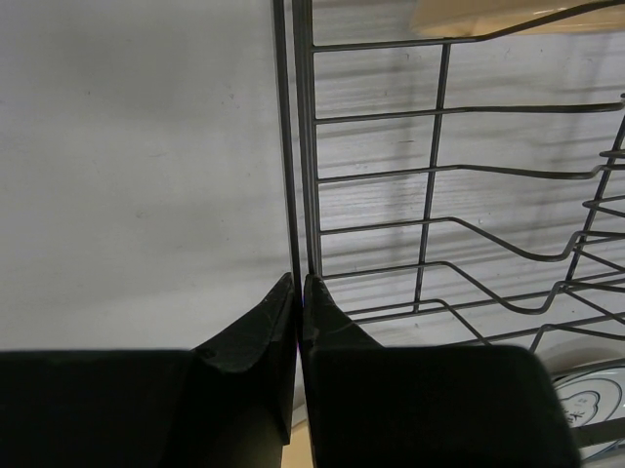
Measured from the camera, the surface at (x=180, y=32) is 0.169 m away.
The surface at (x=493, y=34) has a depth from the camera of 0.188 m.
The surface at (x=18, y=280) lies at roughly 0.218 m from the camera.
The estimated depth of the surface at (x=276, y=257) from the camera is 0.241 m.
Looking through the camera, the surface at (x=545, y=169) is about 0.241 m away.
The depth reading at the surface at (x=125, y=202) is 0.205 m.
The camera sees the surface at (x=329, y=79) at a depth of 0.190 m.
